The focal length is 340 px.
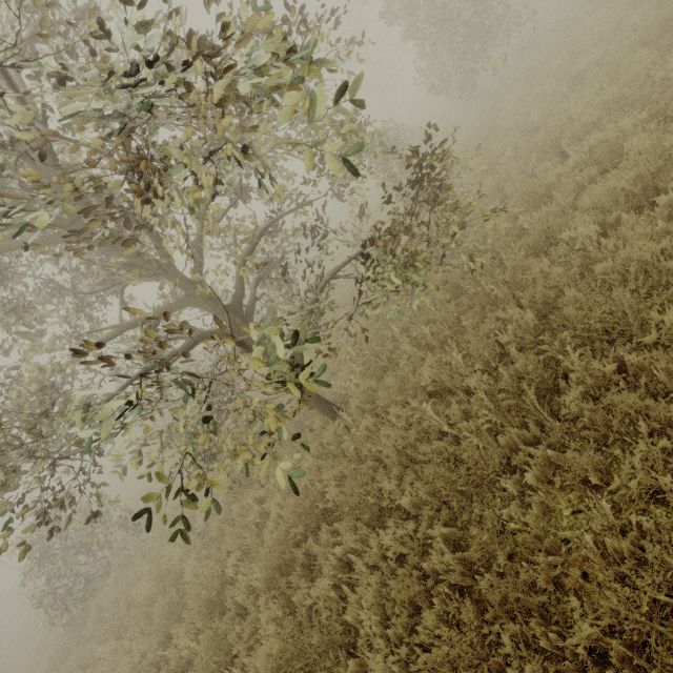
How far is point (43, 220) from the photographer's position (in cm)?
169

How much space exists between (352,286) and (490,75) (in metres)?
13.0

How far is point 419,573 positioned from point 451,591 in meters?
0.37

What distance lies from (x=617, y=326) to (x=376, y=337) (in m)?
4.42

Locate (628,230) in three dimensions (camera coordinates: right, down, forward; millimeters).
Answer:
(3757, -1361, 4332)

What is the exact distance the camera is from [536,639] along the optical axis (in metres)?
2.55

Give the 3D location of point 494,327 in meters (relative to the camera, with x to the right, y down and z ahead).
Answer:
(2.38, -0.13, 5.07)

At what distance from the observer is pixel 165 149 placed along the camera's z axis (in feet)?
7.21

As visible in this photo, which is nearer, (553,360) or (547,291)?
(553,360)

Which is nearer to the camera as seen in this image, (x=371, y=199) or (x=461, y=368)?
(x=461, y=368)

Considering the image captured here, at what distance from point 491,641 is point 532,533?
1013mm

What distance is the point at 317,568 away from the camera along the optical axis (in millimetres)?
5102

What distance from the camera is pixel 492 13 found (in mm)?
10953

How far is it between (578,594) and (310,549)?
360 centimetres

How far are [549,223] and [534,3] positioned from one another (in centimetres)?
2135

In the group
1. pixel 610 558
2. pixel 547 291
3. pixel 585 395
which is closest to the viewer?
pixel 610 558

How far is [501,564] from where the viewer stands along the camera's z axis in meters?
3.28

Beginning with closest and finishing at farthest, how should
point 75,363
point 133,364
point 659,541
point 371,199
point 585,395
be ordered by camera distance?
1. point 659,541
2. point 585,395
3. point 75,363
4. point 133,364
5. point 371,199

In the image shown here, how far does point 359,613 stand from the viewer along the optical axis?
3.87 metres

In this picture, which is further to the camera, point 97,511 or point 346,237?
point 346,237

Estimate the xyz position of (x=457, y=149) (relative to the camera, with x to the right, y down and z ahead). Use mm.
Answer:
(4574, -7029, 12672)

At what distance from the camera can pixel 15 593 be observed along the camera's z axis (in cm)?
2445

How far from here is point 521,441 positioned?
372 centimetres
